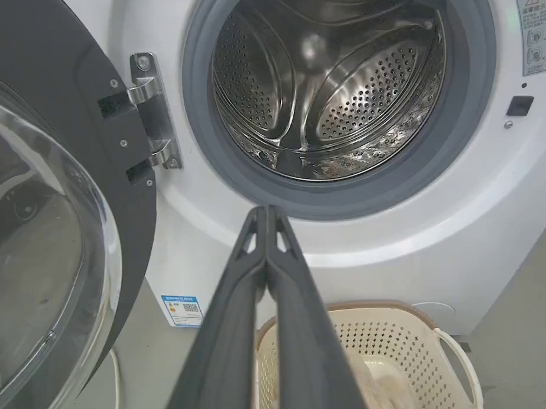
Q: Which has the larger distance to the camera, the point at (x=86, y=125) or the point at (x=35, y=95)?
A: the point at (x=86, y=125)
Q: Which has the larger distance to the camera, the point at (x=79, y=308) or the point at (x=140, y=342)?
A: the point at (x=140, y=342)
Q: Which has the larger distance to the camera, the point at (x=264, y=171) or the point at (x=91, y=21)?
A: the point at (x=264, y=171)
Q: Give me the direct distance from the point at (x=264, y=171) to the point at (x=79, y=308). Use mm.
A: 296 mm
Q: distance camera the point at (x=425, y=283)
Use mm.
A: 461 mm
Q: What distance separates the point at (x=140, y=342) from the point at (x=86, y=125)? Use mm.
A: 528 mm
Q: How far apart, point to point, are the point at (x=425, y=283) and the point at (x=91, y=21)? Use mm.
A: 554 mm
